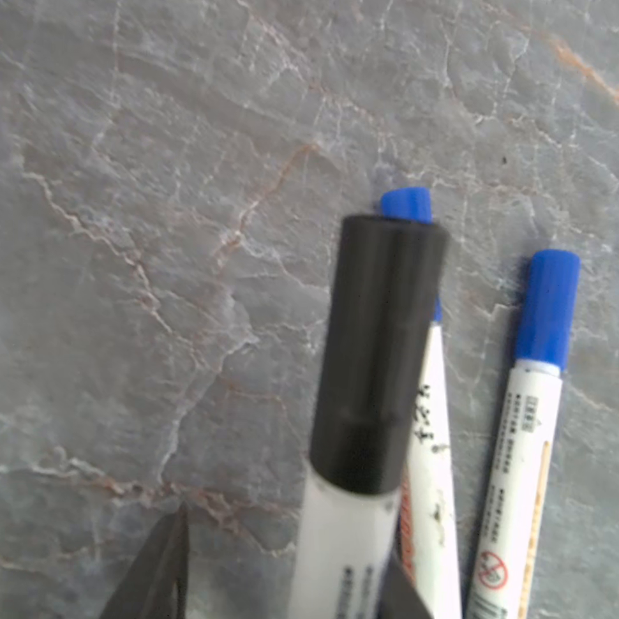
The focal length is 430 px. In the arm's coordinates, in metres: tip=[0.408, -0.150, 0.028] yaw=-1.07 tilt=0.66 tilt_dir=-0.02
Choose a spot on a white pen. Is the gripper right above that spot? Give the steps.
White pen: at (428, 503)
Where the gripper would land: (232, 520)
Gap right in the image ≈ 0.049 m
Gap up in the image ≈ 0.002 m
Image right, in the arm's axes = (cos(yaw), sin(yaw)) = (cos(-1.07), sin(-1.07)) = (0.480, -0.877)
Image up, in the arm's axes = (-sin(yaw), cos(yaw)) = (0.877, 0.480)
Move = gap right × image right + gap up × image up = 0.049 × (0.480, -0.877) + 0.002 × (0.877, 0.480) = (0.025, -0.042) m
Target = tip + move = (0.408, -0.150) + (0.025, -0.042) = (0.433, -0.192) m
Length of the move = √(0.025² + (-0.042)²) = 0.049 m
Lined up (within 0.02 m)? 0.049 ≥ 0.02, so no
